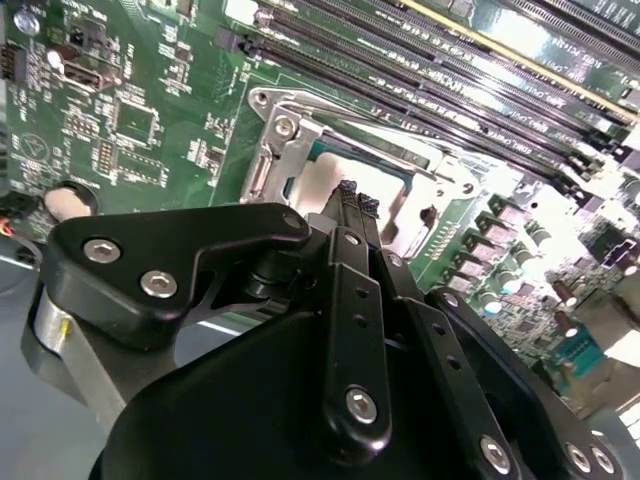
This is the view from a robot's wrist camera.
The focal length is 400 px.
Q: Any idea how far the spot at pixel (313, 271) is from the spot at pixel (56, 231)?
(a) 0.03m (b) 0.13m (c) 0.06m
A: (c)
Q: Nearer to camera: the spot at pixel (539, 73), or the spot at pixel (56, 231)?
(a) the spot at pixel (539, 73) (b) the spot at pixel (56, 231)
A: (b)
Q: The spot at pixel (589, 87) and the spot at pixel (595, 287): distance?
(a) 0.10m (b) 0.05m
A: (a)
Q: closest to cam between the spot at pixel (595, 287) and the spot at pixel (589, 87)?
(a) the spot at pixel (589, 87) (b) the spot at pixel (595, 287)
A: (a)
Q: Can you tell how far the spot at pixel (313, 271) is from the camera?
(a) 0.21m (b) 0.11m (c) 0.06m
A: (b)
